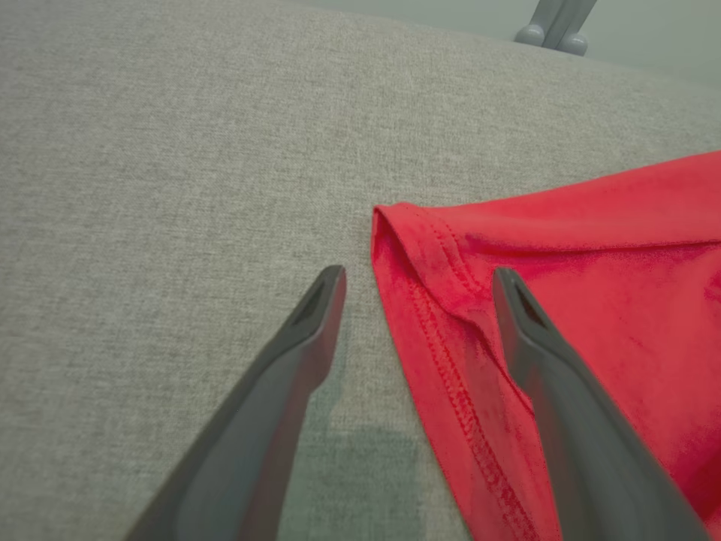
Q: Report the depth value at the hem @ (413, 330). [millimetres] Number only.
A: 126
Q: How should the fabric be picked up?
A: Pinch a folded edge and lift gently
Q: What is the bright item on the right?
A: A piece of folded fabric
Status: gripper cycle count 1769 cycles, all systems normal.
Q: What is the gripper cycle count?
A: The gripper cycle count is 1769 cycles.
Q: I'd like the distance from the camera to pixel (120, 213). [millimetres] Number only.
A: 144
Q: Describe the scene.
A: A red fabric item with stitched edges lies folded on a grey, woven-looking surface. Two dark gripper fingers reach in from the bottom, one over the bare surface and one over the fabric. A pale area with part of a grey object is visible at the top.
